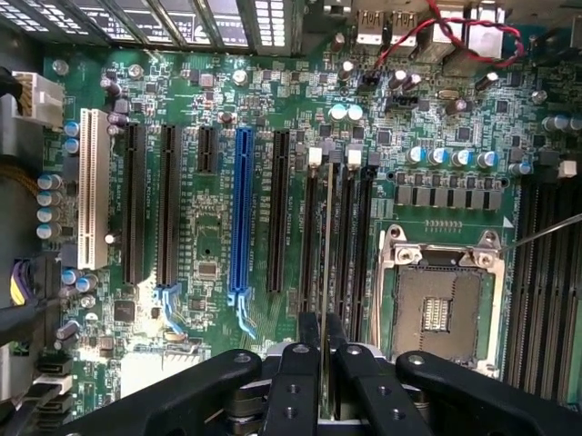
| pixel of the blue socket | (243, 213) |
